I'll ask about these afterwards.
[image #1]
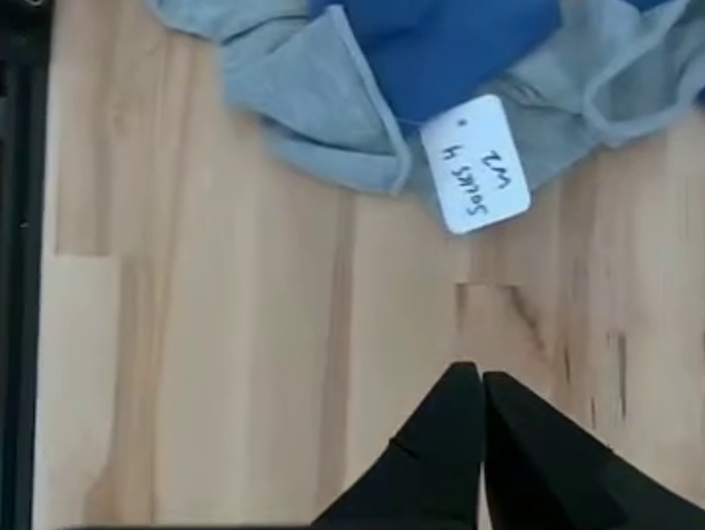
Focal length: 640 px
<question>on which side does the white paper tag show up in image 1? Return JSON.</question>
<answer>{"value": "right"}</answer>
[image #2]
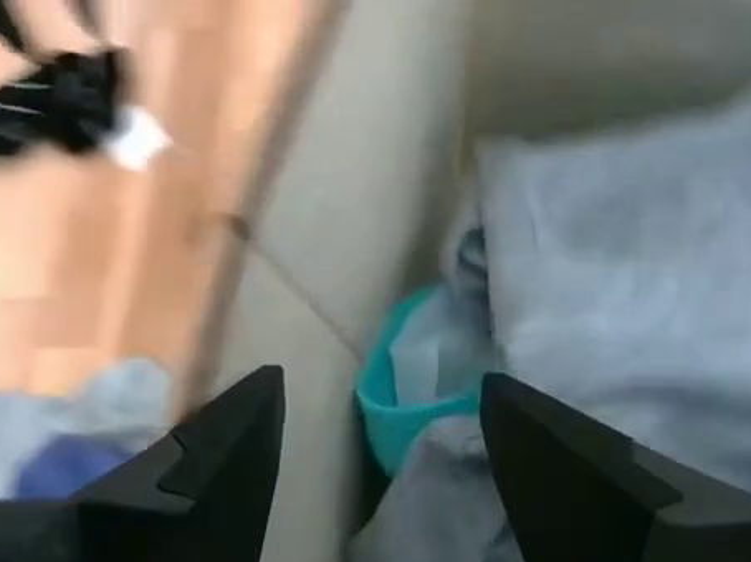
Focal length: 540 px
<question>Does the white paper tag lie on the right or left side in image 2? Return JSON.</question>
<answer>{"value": "left"}</answer>
